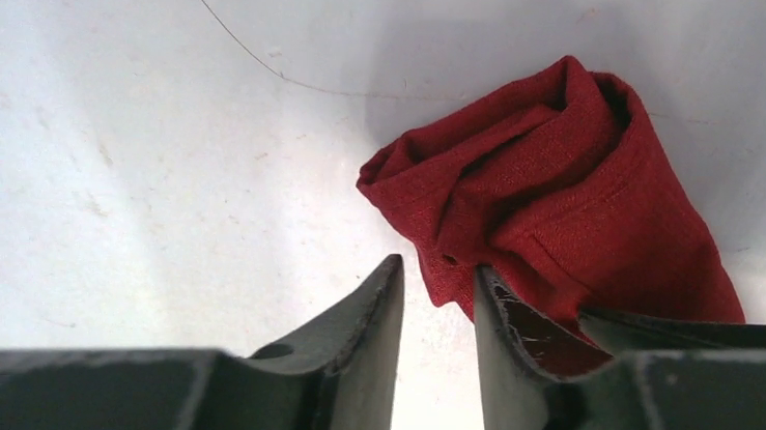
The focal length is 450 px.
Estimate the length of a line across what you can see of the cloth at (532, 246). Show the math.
Actual size ≈ 9.1 cm
Endpoints: (430, 295), (676, 178)
Size in the image = √((676 − 430)² + (295 − 178)²) = 272 px
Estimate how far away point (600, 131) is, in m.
0.127
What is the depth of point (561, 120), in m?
0.125
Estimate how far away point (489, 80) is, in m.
0.142
